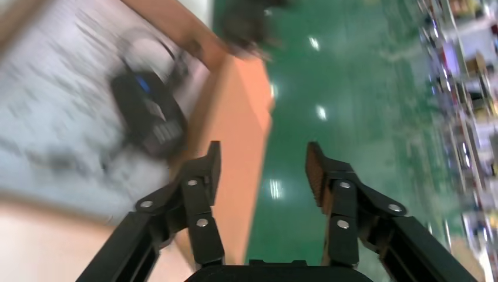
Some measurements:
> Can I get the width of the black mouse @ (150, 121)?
55 mm.
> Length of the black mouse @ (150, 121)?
97 mm.
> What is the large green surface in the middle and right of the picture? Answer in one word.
Floor
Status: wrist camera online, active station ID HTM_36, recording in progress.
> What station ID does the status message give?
The active station ID is HTM_36.
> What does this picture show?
A blurry view past two black gripper fingers shows an open box with a dark mouse-like object inside, above a shiny green floor with cluttered shelves off to the right.
